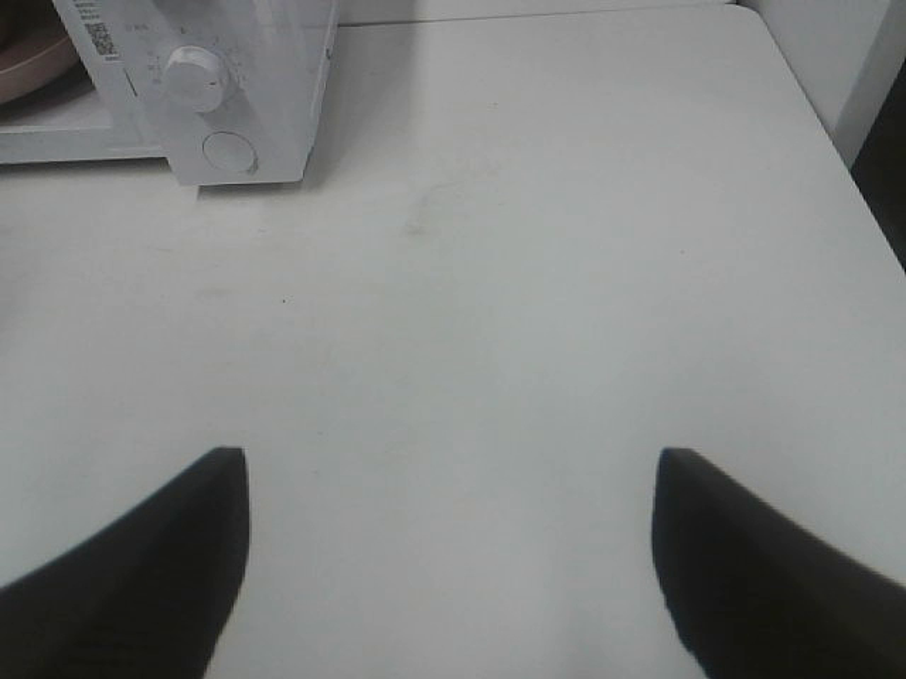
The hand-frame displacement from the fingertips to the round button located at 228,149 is 14.8 cm left, 0.2 cm up and 40.3 cm forward.
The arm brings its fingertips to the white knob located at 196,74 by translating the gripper 14.8 cm left, 5.3 cm up and 35.4 cm forward.
